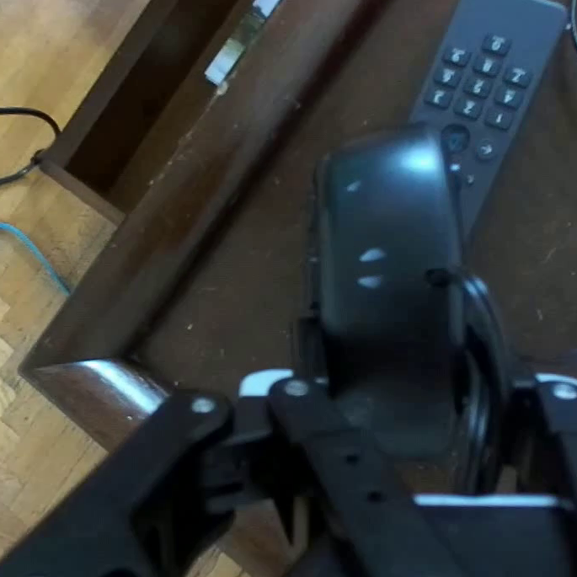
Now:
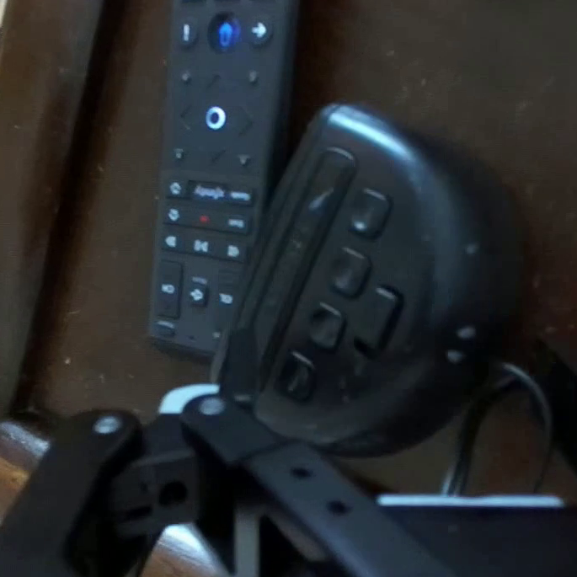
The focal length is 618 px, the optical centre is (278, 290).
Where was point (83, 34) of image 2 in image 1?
[307, 74]
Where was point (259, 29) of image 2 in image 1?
[487, 148]
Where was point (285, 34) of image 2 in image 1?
[501, 161]
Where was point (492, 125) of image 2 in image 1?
out of view
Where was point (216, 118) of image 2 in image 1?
hidden
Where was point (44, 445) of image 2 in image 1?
[152, 393]
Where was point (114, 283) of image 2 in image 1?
[260, 278]
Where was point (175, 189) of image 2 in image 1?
hidden
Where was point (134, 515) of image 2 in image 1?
on the gripper
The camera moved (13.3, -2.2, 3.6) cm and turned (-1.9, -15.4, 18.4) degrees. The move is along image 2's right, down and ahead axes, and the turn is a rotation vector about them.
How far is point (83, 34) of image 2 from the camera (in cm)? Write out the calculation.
Match in image 1: (307, 74)
Lens distortion: small
Without the rotation = (307, 74) rotated by (1.9, 15.4, -18.4) degrees = (400, 18)
Shift in x = 400 - 83 = 317 px
Pixels from centre = 400 - 278 = 122 px
Depth = (focal length * move right - pixels from centre * move ahead) / shift = (618 * 13.3 - 122 * 3.6) / 317 = (8219.4 - 439.2) / 317 = 7780.2 / 317 = 24.5 cm
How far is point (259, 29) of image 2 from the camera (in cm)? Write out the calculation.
Match in image 1: (487, 148)
Lens distortion: small
Without the rotation = (487, 148) rotated by (1.9, 15.4, -18.4) degrees = (625, 10)
Shift in x = 625 - 259 = 366 px
Pixels from centre = 625 - 278 = 347 px
Depth = (focal length * move right - pixels from centre * move ahead) / shift = (618 * 13.3 - 347 * 3.6) / 366 = (8219.4 - 1249.2) / 366 = 6970.2 / 366 = 19.0 cm
